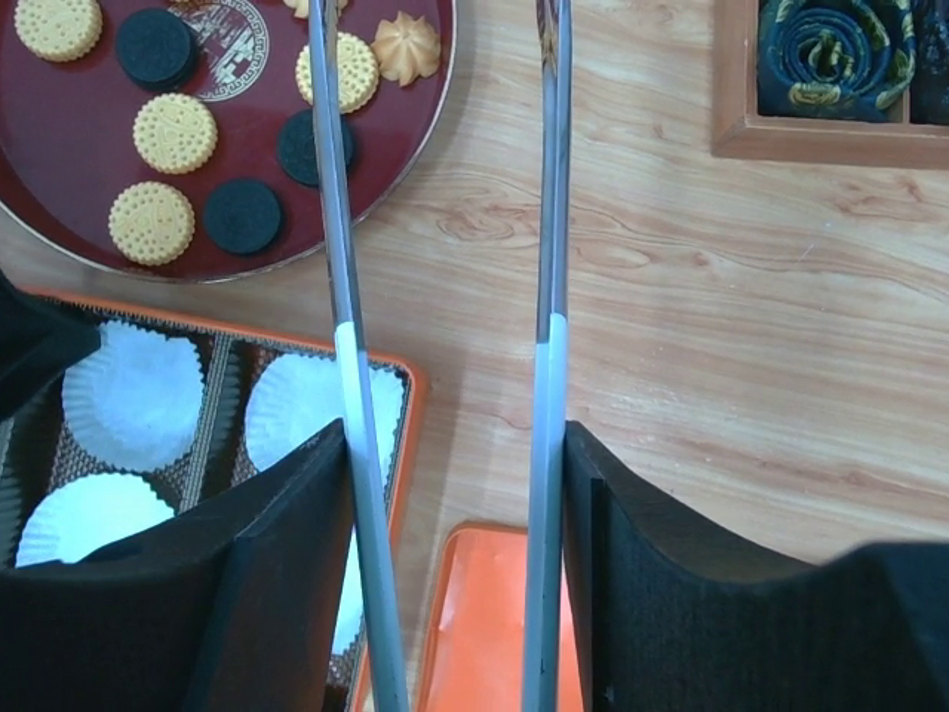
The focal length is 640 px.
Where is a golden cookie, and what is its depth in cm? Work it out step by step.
Location: (172, 132)
Edges: (134, 134), (217, 134)
Size in pixels = 217 − 134 = 83 px
Real size ≈ 5.0 cm
Depth = focal length × real size ÷ size in pixels = 640 × 5.0 ÷ 83 = 38.6 cm
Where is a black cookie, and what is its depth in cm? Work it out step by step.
Location: (242, 215)
Edges: (216, 243), (271, 188)
Size in pixels = √((271 − 216)² + (243 − 188)²) = 78 px
Real size ≈ 4.4 cm
Depth = focal length × real size ÷ size in pixels = 640 × 4.4 ÷ 78 = 36.1 cm
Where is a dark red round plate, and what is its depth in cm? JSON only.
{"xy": [55, 162], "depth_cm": 38.1}
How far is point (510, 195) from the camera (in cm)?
38.7
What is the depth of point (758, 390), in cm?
38.2
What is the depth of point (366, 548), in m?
0.126
